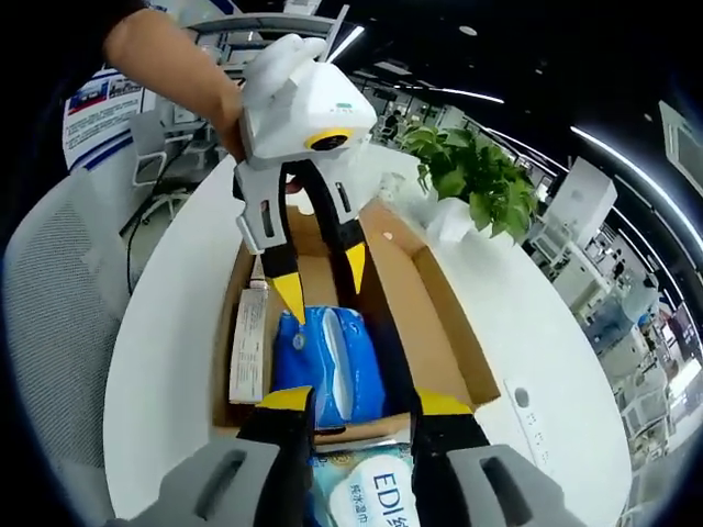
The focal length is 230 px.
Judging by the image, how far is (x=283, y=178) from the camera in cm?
14.9

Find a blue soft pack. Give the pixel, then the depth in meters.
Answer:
[330,368], 0.190 meters

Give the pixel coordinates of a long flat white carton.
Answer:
(247, 346)

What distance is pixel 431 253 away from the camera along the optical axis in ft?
1.348

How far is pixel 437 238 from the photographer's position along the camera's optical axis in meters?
0.585

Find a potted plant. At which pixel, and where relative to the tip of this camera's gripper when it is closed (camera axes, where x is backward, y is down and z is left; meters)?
(472, 176), offset (-0.310, -0.293, -0.234)

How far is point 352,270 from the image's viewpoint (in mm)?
201

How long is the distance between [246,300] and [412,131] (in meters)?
0.548

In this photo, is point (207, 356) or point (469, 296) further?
point (469, 296)

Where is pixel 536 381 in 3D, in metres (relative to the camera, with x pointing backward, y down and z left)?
(-0.327, 0.193, -0.337)

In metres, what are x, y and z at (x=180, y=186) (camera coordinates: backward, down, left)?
(-1.482, -0.878, 1.657)

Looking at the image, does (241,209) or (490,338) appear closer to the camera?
(490,338)

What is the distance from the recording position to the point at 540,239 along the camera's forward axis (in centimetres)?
240.3

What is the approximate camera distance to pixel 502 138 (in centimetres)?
445.0

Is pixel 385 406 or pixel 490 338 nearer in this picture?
pixel 385 406

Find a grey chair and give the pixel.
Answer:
(55,318)

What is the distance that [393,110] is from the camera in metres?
4.983

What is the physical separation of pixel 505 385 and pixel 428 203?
1.563ft

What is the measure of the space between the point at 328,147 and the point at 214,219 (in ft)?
1.243

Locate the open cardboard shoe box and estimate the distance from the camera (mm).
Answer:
[435,331], 313 mm

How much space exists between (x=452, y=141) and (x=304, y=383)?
468 millimetres

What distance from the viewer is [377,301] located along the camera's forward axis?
0.249 meters
